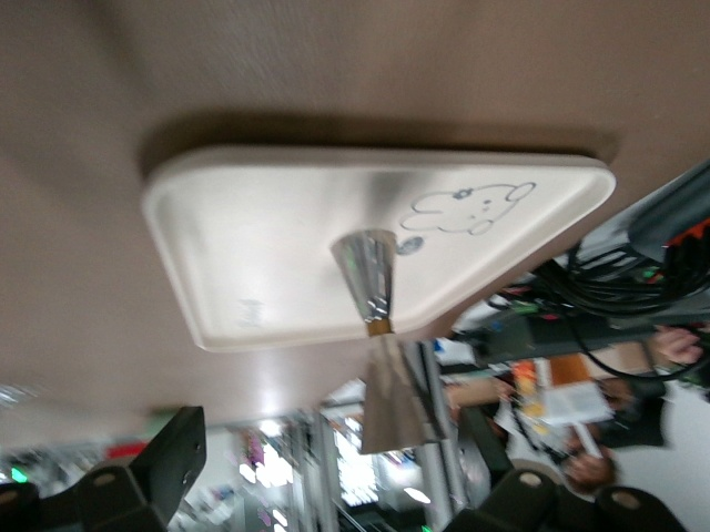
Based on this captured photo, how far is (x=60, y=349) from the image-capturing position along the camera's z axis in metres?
0.37

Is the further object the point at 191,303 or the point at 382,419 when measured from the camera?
the point at 191,303

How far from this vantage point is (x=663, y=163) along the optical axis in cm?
22.6

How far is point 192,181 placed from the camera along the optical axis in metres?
0.17

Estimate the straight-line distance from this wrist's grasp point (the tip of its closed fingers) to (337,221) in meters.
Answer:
0.10

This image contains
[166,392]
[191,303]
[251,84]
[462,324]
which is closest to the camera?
[251,84]

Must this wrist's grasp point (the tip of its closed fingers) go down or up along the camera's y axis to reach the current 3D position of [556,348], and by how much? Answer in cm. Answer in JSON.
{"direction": "down", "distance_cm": 3.7}

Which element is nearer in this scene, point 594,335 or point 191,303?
point 191,303

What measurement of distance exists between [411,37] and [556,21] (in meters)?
0.04

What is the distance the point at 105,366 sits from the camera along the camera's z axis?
45.9cm

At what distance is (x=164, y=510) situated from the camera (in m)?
0.12

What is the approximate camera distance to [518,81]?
5.91 inches

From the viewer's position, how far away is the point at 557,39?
13.5 centimetres

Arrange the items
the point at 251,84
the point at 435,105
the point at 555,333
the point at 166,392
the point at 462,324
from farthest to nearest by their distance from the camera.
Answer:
1. the point at 166,392
2. the point at 462,324
3. the point at 555,333
4. the point at 435,105
5. the point at 251,84

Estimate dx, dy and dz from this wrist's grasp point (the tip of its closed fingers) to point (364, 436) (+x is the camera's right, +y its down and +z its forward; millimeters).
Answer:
(13, 19, 47)

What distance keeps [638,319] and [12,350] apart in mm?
604

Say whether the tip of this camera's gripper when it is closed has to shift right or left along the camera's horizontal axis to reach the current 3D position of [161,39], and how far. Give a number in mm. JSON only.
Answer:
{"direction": "left", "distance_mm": 42}

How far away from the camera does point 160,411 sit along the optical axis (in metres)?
0.97

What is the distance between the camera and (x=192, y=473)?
14.0 centimetres

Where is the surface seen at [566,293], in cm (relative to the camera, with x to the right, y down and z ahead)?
(16.1, 1.7, 33.2)

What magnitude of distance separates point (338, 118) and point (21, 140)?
0.10 m

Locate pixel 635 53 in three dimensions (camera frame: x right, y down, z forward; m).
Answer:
(0.095, -0.075, 0.146)

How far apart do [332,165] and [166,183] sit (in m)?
0.06

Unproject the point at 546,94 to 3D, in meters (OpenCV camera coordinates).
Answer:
(0.070, -0.066, 0.159)

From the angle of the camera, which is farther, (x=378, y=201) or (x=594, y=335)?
(x=594, y=335)

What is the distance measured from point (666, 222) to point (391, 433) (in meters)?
0.24

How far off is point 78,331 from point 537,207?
13.53 inches
